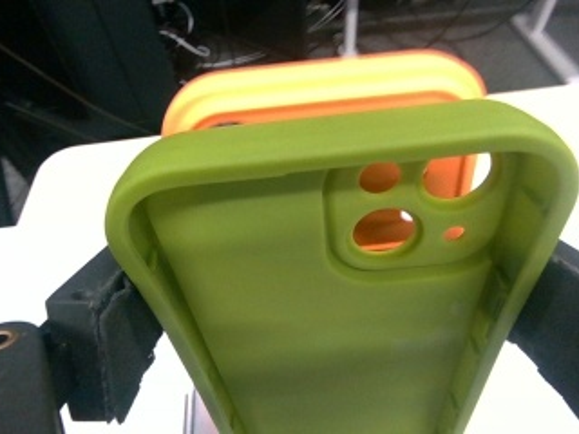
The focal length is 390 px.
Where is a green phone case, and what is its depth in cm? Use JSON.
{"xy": [339, 299], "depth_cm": 8.2}
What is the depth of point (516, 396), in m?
0.180
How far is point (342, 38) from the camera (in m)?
1.597
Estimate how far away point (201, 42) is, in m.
1.351
